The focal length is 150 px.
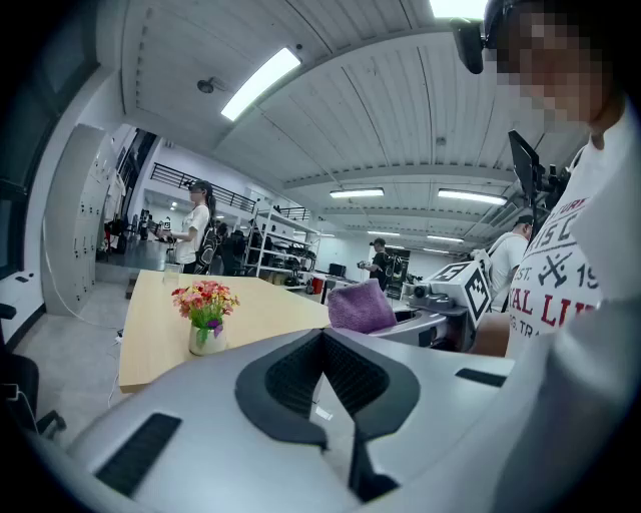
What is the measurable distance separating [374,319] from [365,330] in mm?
17

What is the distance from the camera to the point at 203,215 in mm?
1199

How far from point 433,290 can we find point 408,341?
10.1 cm

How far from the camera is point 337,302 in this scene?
17.4 cm

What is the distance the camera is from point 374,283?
0.189 metres

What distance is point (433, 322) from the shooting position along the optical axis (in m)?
0.142

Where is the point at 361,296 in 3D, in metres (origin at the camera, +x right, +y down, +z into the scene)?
(0.049, 0.050, 0.179)

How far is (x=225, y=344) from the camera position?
0.368 m

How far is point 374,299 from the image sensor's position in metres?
0.179

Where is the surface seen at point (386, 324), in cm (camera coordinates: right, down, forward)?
(7.9, 8.3, 16.7)

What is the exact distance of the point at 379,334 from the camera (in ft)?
0.472

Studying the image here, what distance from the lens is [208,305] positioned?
12.70 inches

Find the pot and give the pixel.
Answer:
(205, 336)
